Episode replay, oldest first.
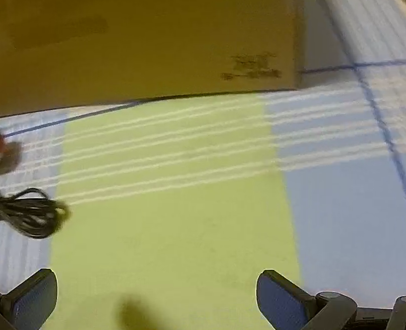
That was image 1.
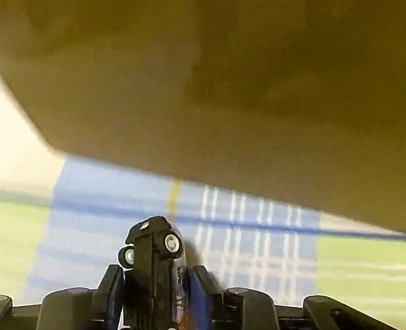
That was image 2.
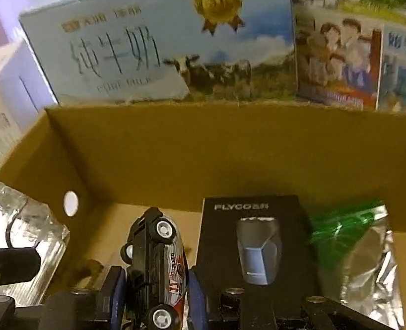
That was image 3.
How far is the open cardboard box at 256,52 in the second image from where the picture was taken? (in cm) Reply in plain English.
Roughly 10.2 cm from the viewpoint.
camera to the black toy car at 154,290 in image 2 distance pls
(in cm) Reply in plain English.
It's about 12.3 cm away.
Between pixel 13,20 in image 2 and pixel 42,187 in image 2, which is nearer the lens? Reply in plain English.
Pixel 13,20 in image 2 sits closer.
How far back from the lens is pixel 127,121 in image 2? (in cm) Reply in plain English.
It's about 15.3 cm away.
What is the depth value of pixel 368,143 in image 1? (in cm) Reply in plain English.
It's about 21.9 cm away.
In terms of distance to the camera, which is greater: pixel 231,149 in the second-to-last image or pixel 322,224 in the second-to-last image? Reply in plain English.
Pixel 322,224 in the second-to-last image is farther.
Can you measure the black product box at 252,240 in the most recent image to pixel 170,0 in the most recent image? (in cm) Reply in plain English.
Roughly 23.2 cm.
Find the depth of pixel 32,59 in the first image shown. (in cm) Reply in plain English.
Around 22.5 cm.
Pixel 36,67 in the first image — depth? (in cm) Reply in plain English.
Depth: 23.3 cm.
